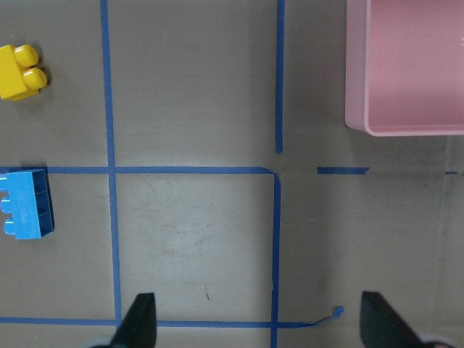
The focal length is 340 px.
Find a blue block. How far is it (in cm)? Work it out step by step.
Location: (26, 202)
Opposite edges: (22, 171), (30, 239)
Span in pixels = √((30 - 22)² + (239 - 171)²) = 68 px
True span ≈ 9.5 cm
Distance = focal length · true span / span in pixels = 340 · 9.5 / 68 = 47.5 cm
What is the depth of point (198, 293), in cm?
51.0
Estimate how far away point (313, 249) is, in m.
0.498
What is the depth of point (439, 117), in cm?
46.4
